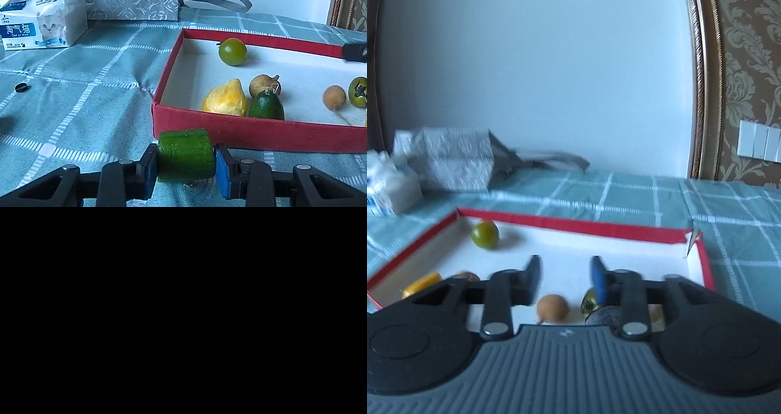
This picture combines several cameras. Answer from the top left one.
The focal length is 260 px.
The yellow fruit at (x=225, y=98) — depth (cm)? about 21.2 centimeters
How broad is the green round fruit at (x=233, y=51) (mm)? about 36 millimeters
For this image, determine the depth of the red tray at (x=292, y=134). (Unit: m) about 0.183 meters
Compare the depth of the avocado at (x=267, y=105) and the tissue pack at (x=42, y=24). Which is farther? the tissue pack
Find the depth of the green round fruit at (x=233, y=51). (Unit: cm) about 31.0 centimeters
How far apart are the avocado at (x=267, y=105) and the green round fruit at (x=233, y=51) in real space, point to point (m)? about 0.130 meters
